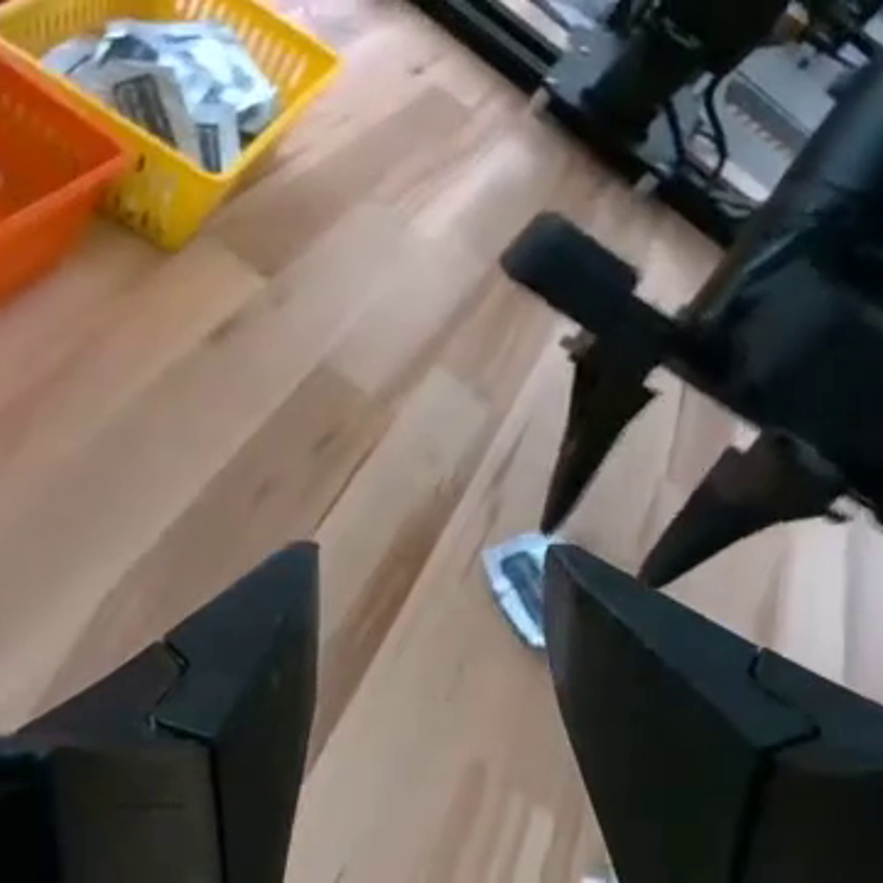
Splitting the photo down the middle, which half would be safe to throw away if the part of the yellow basket at (168, 194) is needed, left or right?
Answer: right
Suppose the yellow basket at (168, 194) gets nudged to the left in the picture; would it end up more centred?
Answer: no
